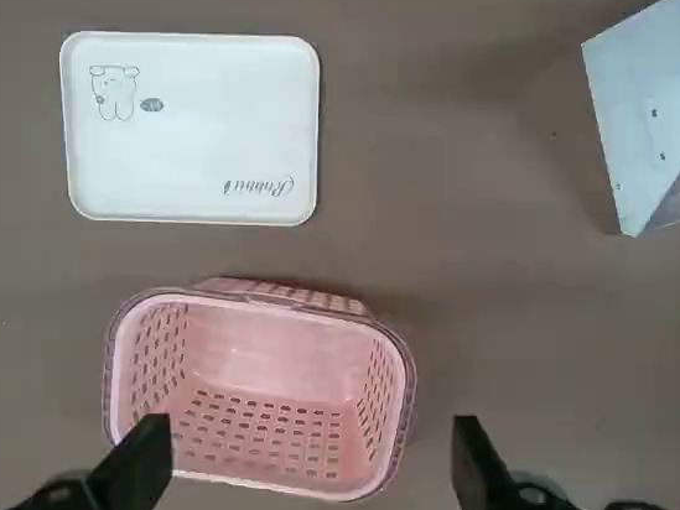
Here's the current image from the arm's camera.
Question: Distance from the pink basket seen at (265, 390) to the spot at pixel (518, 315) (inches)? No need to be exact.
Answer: 14 inches

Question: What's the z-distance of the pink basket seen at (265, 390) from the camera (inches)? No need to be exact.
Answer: 25 inches

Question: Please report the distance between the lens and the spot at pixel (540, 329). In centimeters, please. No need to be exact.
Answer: 63 centimeters

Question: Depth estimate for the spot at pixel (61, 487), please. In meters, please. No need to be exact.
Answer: 0.10 meters

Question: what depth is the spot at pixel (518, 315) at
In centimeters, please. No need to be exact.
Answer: 62 centimeters

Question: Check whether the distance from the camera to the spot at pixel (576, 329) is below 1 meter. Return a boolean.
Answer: True

